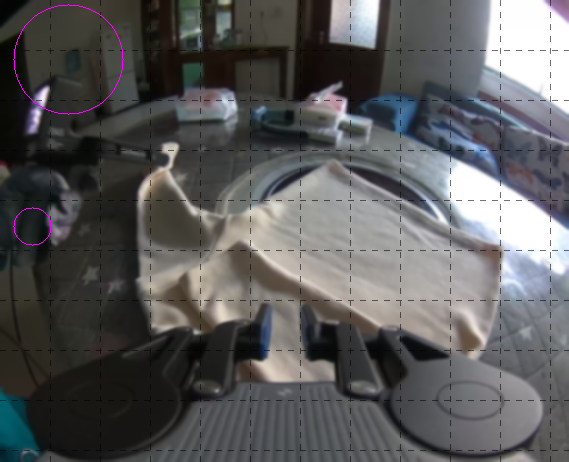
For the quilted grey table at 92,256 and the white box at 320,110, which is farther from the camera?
The white box.
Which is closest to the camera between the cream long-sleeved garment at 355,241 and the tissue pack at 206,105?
The cream long-sleeved garment.
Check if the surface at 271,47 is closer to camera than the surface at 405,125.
No.
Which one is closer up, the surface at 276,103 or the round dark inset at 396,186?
The round dark inset at 396,186.
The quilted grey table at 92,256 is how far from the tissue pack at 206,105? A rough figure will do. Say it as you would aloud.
Seventeen inches.
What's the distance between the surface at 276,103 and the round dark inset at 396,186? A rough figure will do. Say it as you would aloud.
Nineteen inches.
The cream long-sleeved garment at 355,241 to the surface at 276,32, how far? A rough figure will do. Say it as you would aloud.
One hundred fifteen inches.
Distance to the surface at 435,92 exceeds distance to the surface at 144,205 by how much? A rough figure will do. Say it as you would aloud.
Forty-seven inches.
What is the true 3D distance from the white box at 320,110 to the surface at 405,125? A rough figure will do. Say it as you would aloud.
Fifty inches.
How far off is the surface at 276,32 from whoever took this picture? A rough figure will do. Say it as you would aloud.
Eighty-three inches.
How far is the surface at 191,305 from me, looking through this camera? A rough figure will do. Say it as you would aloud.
Eight inches.
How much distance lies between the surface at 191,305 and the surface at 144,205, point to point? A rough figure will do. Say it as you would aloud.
Seven inches.
